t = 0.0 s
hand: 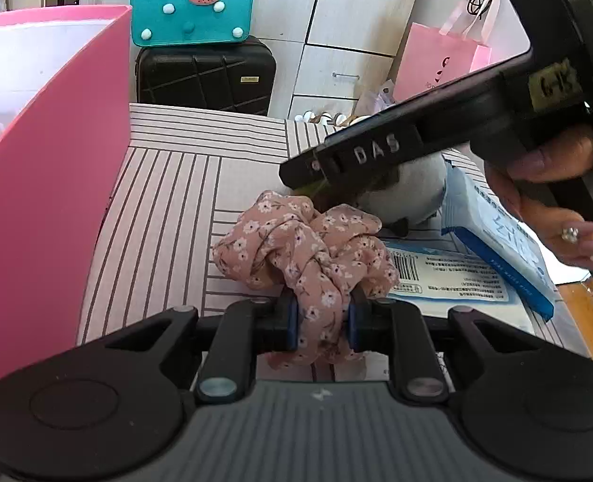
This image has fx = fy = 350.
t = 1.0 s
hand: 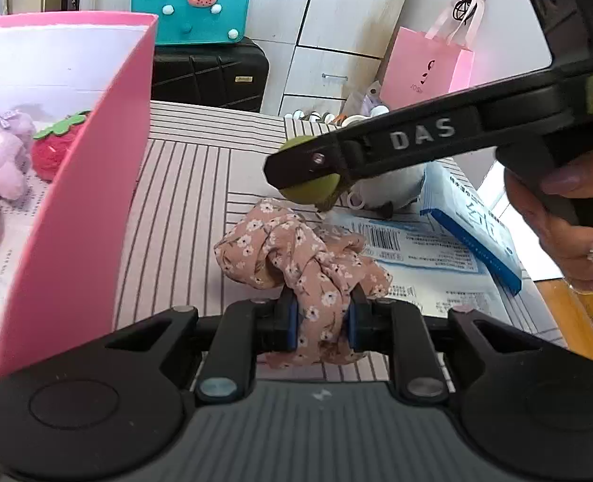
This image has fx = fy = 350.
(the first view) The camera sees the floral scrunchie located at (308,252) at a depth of 5.4in.
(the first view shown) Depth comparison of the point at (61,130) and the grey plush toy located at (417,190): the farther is the grey plush toy located at (417,190).
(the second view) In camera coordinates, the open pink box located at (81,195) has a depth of 4.4in.
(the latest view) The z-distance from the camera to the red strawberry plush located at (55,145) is 7.9in.
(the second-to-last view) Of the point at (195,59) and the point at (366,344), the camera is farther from the point at (195,59).
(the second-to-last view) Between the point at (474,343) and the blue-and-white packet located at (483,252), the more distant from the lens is the blue-and-white packet located at (483,252).
